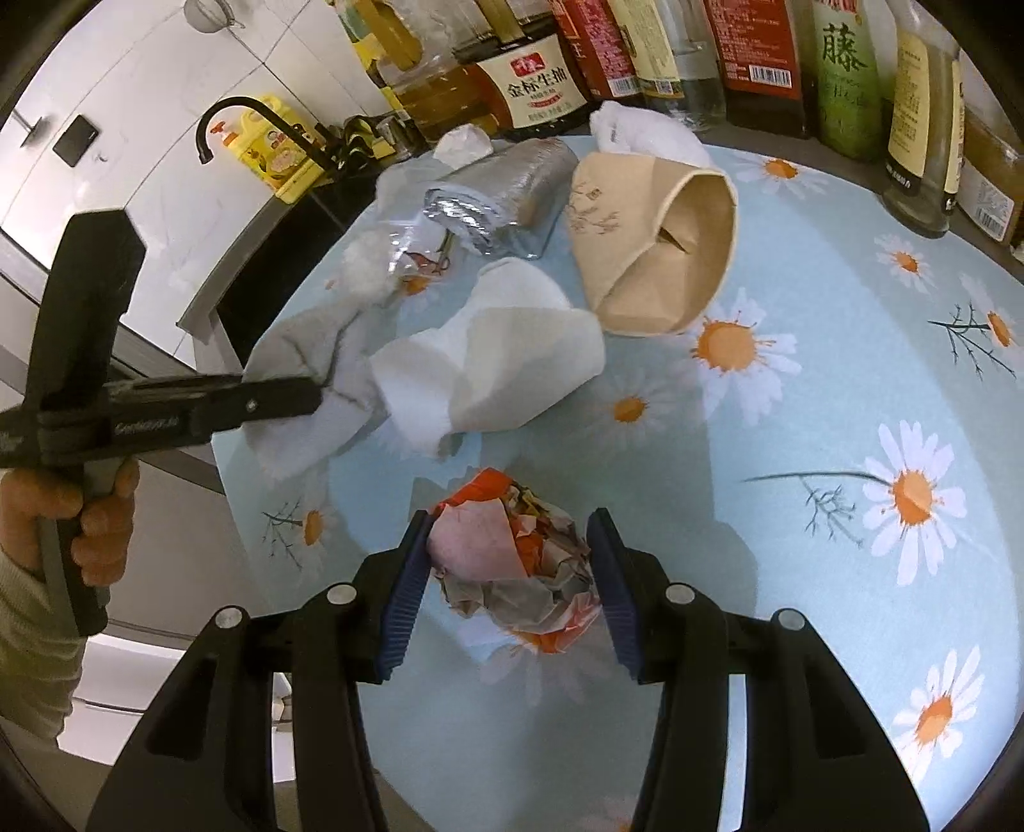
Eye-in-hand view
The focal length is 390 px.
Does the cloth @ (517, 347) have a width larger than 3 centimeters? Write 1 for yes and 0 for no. 1
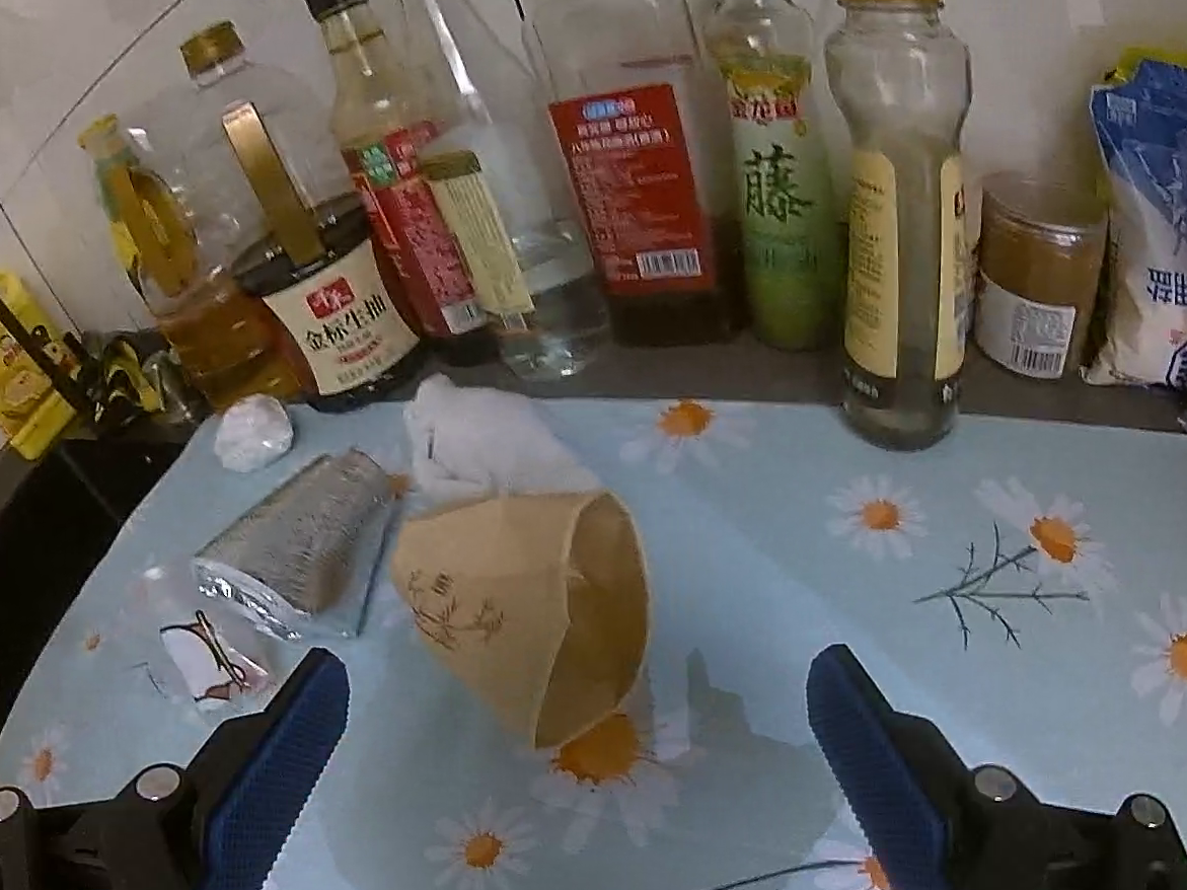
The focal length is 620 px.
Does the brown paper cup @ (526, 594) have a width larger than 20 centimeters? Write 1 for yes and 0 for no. 0
